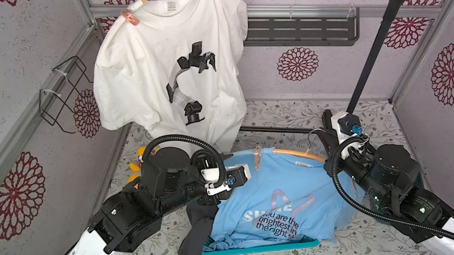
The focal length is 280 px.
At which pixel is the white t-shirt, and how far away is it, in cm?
(135, 65), 65.6 cm
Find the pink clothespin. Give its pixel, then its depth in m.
(133, 20), 0.581 m
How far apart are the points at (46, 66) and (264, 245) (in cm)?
77.9
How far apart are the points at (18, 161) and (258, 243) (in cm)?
64.1
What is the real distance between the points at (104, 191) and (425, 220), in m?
0.96
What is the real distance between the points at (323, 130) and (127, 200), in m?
0.42
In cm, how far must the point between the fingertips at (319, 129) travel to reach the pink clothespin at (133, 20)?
46.8
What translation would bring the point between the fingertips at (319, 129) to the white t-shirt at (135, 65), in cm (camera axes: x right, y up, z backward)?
-43.1, 15.0, -0.5
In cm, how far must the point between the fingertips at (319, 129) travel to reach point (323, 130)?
2.0
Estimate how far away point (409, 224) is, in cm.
46.9
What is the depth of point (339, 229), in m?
0.88
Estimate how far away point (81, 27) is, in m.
0.94
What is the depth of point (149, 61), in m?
0.67
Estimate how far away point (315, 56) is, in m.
1.12
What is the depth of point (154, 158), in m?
0.44
